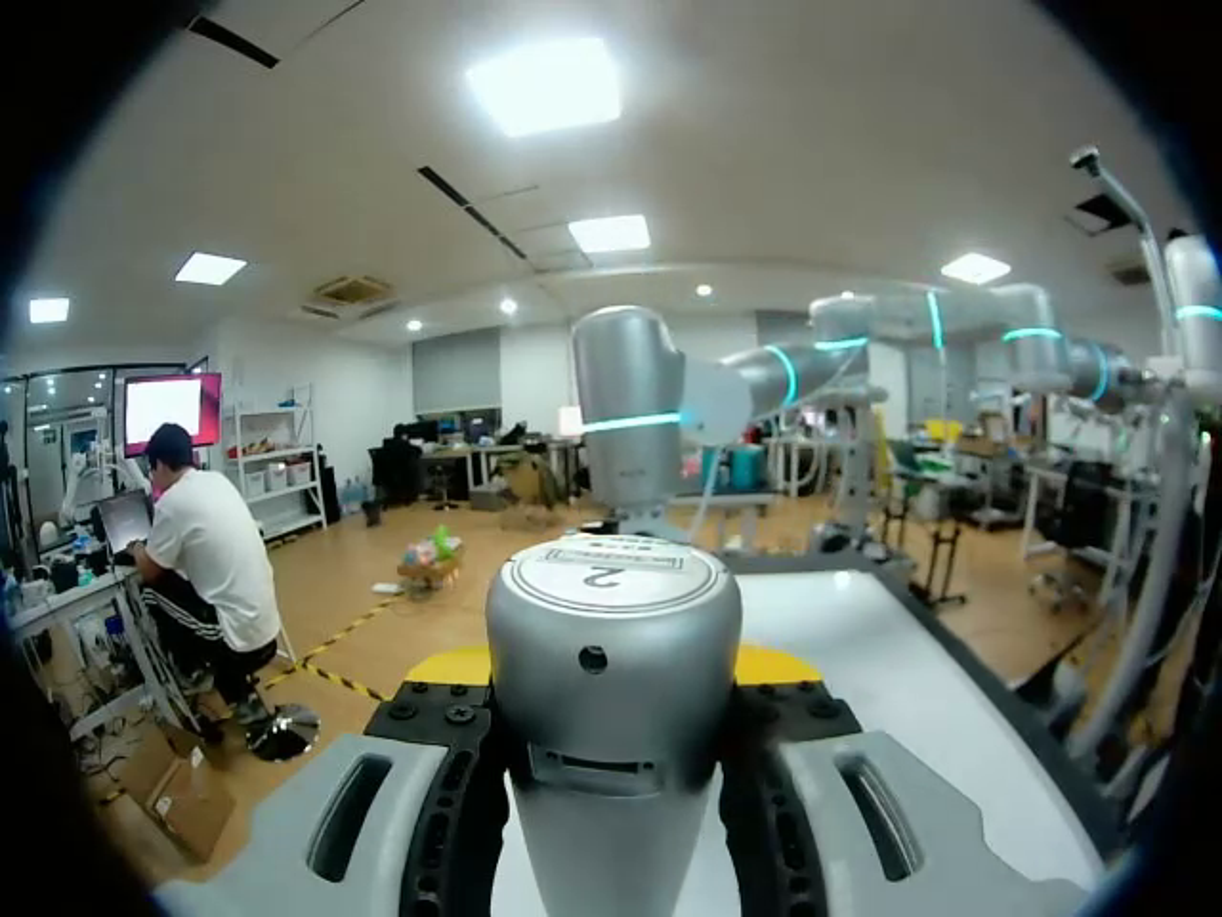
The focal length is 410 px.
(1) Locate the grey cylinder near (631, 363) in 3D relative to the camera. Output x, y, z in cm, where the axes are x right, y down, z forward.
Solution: (0.9, -9.9, 36.0)
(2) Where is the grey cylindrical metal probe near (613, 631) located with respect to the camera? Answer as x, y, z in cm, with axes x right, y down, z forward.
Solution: (-0.1, 2.4, 5.9)
